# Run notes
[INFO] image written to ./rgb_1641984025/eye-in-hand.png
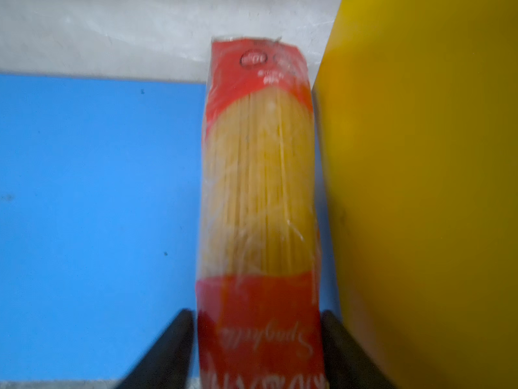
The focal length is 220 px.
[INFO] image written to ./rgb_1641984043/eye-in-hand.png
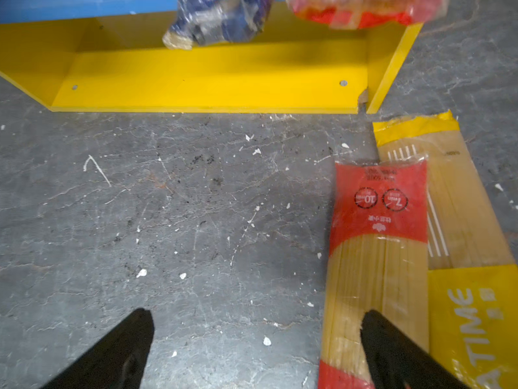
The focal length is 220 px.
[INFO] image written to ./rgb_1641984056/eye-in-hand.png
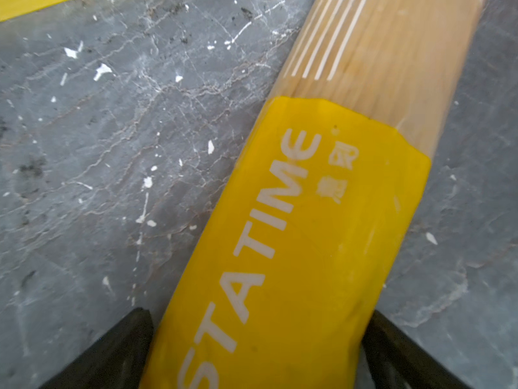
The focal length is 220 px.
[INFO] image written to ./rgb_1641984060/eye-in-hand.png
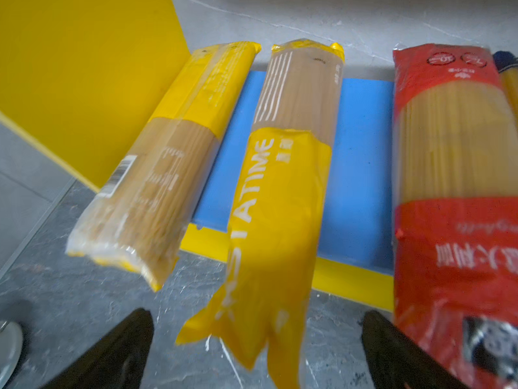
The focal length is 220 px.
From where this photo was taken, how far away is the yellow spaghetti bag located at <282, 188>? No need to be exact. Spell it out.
fourteen centimetres
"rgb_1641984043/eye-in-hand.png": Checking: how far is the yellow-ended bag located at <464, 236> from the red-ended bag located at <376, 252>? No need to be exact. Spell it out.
eight centimetres
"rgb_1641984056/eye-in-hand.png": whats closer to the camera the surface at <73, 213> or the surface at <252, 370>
the surface at <252, 370>
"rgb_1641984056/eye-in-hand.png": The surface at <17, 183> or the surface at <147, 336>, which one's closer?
the surface at <147, 336>
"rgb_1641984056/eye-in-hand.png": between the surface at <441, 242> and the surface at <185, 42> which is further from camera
the surface at <185, 42>
